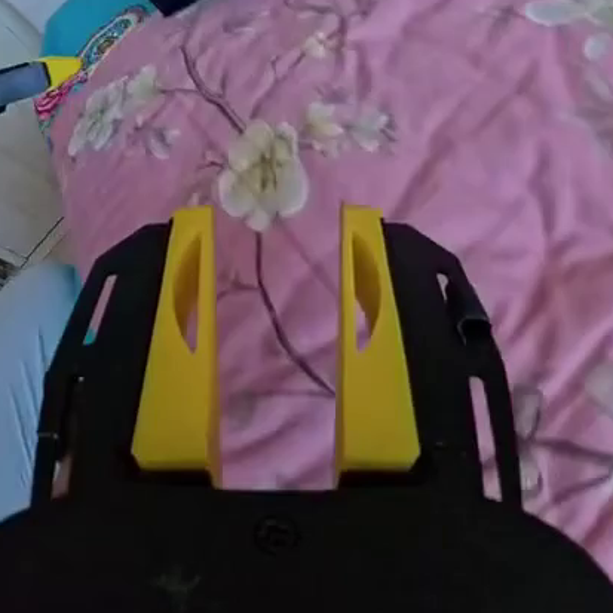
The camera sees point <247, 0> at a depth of 392 mm.
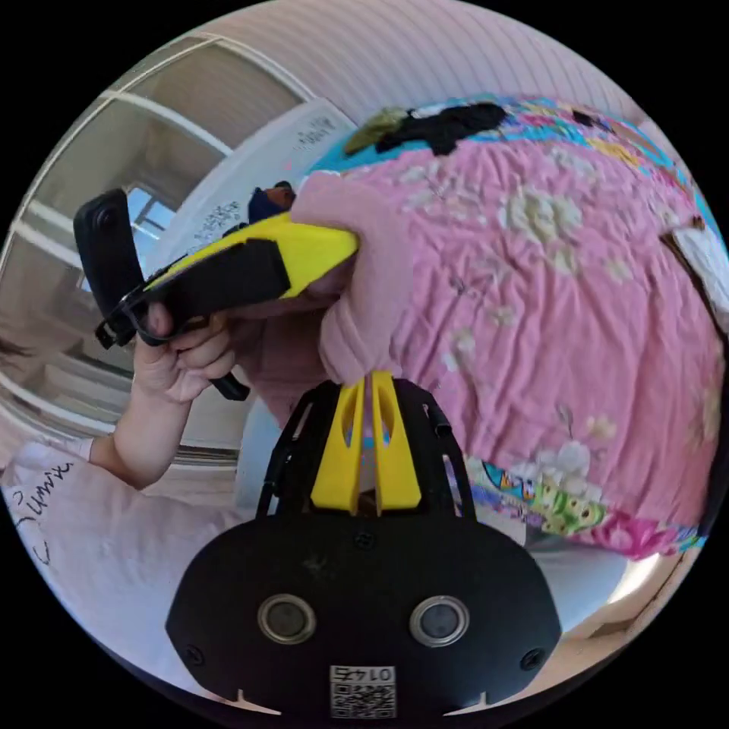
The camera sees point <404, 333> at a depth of 331 mm.
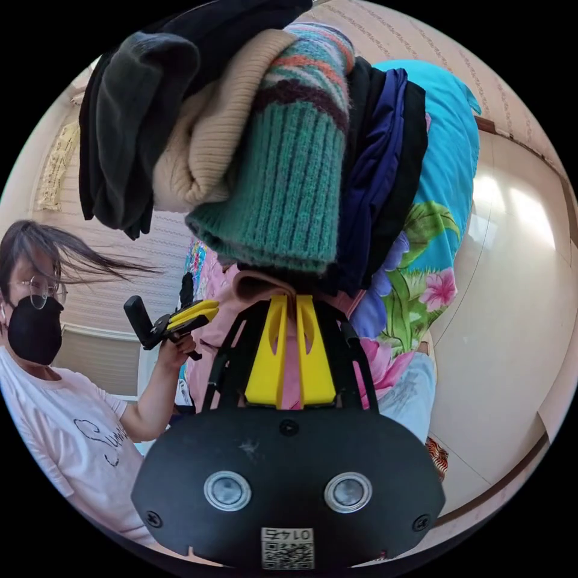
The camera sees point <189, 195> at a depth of 78 mm.
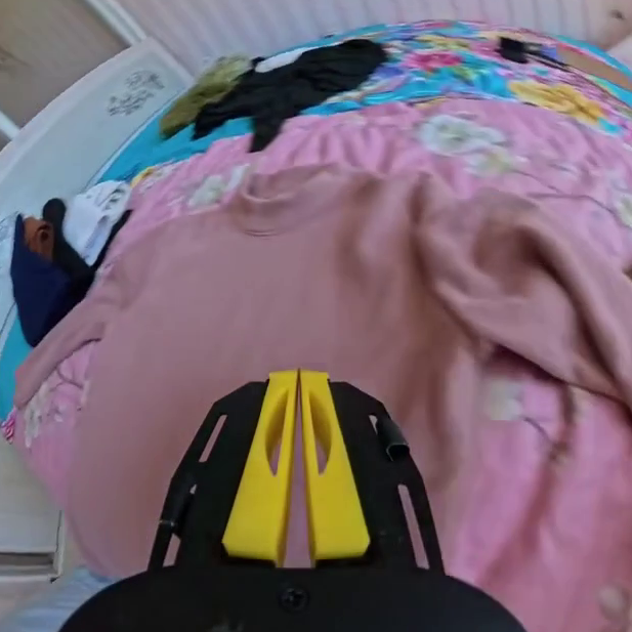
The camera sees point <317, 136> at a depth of 461 mm.
